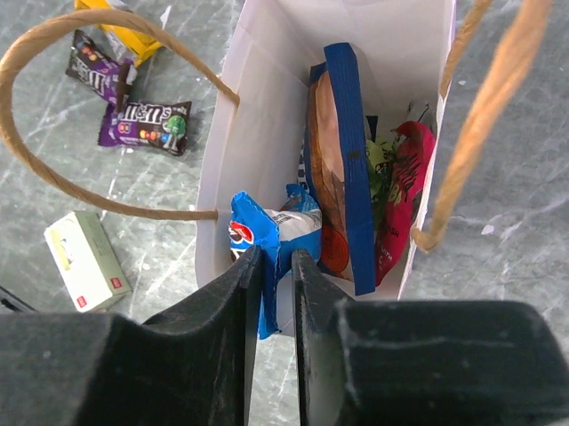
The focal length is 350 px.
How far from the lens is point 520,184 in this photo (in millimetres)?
298

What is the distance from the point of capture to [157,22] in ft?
1.343

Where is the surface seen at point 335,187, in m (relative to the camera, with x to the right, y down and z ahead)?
(0.024, -0.012, 0.186)

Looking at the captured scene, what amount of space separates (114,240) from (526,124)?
0.455 meters

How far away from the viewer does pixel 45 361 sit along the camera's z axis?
0.031 m

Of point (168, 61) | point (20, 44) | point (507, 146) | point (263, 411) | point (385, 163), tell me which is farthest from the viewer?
point (168, 61)

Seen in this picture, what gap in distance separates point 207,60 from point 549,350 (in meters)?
0.417

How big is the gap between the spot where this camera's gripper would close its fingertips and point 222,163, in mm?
48

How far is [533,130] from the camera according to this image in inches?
11.60

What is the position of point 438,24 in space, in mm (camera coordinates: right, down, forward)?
(68, -86, 160)

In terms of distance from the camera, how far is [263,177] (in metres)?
0.190

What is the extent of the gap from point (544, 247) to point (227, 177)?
0.920 ft

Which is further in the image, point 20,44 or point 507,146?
point 507,146

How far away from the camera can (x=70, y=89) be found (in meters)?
0.452

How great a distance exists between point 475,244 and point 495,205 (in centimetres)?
3.8

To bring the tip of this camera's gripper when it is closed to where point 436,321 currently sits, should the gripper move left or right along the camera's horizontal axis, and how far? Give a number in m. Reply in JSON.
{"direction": "right", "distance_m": 0.017}

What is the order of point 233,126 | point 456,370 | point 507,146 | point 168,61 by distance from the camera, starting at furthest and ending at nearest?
point 168,61 → point 507,146 → point 233,126 → point 456,370

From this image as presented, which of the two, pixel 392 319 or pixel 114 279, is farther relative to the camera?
pixel 114 279

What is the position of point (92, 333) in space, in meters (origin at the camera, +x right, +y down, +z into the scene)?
(-0.019, 0.012, 0.033)

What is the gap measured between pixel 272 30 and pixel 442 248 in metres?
0.243

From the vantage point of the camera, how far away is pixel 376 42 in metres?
0.181

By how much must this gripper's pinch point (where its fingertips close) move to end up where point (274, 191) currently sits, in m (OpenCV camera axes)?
(-0.007, -0.028, 0.052)

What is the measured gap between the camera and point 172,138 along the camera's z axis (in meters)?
0.374

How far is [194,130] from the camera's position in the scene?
1.295 feet

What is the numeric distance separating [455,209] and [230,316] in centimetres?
28.7

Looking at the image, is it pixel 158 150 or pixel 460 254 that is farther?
pixel 158 150

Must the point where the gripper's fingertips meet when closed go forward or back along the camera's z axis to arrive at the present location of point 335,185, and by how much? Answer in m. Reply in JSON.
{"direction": "forward", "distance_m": 0.036}
